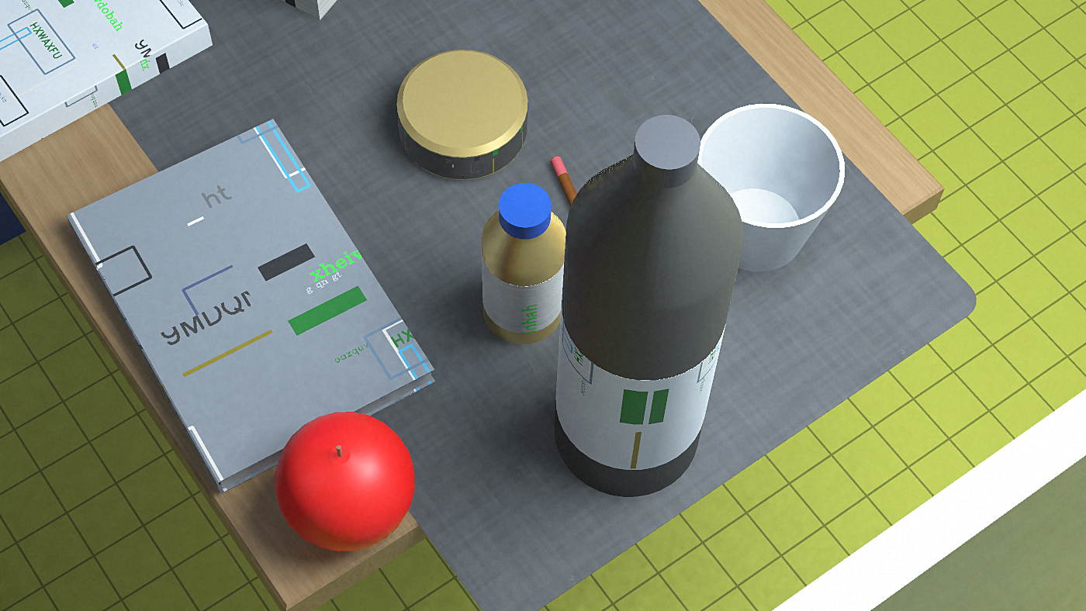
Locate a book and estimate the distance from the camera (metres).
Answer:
(248, 301), 1.121 metres

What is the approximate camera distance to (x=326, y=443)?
39.94 inches

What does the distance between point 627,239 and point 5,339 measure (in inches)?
48.12

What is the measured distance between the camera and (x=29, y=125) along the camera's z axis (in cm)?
117.7

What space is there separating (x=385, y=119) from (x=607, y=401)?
0.32 m

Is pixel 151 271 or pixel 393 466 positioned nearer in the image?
pixel 393 466

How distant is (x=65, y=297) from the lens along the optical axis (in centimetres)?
194.5

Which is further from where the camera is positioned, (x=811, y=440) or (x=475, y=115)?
(x=811, y=440)

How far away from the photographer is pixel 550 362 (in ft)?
3.69

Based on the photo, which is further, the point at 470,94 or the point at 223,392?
the point at 470,94

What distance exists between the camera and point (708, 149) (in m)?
1.12

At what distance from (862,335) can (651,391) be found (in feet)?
0.76

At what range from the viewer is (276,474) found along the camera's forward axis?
1032mm

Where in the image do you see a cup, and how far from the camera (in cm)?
(774, 177), 117.3 cm

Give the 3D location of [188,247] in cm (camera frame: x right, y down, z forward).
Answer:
(-22.2, -3.6, 113.8)

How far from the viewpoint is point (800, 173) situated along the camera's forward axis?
1.16 meters

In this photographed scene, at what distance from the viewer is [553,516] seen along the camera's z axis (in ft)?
3.52

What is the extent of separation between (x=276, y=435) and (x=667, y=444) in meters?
0.23

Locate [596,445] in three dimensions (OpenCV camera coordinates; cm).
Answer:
(3.0, 7.9, 103.1)
